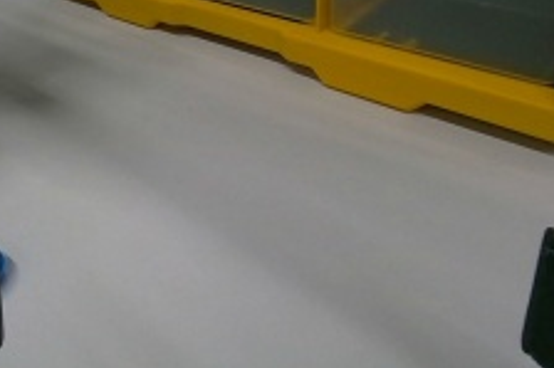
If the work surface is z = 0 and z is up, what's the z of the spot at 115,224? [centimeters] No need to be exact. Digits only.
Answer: 0
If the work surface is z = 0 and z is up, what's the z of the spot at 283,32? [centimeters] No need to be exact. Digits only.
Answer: 2
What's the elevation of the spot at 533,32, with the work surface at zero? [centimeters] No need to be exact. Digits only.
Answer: 4
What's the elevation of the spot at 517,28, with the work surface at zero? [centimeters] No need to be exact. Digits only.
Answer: 4
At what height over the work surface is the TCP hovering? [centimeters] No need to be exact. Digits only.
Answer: 8
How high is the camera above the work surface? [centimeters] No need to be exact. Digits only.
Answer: 16
